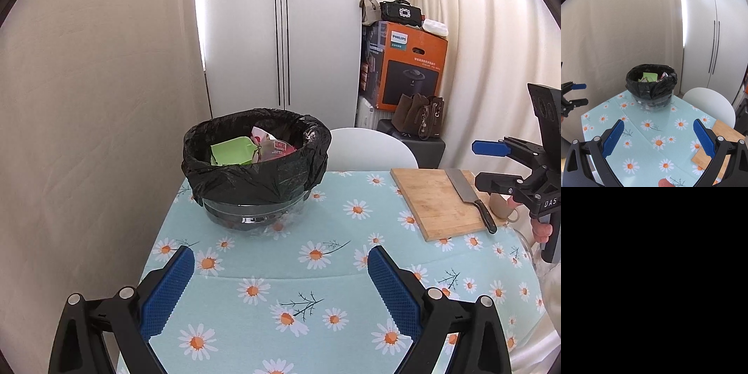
In this picture, how far from the camera is the surface at (731, 75)? Answer in centimeters.
81.9 cm

At what distance from the camera does the white chair near (709, 103) appear? Answer in centimeters.
45.4 cm

Let me check the distance from the white chair near (709, 103) to the surface at (695, 110). Answer in centimeters.
11.0 cm

Is the surface at (707, 34) or the surface at (615, 154) the nearer one?
the surface at (615, 154)

i need the depth for the surface at (695, 110)
Answer in centimeters.
44.0 cm

How far would I have to move to get from the surface at (731, 75) to the surface at (707, 34) in a straight line? Answer in centimeters.
63.6 cm

Say the depth of the surface at (666, 81). Answer in centimeters.
33.3 cm

what is distance of the surface at (667, 89) to the camera
Answer in centimeters.
34.5 cm

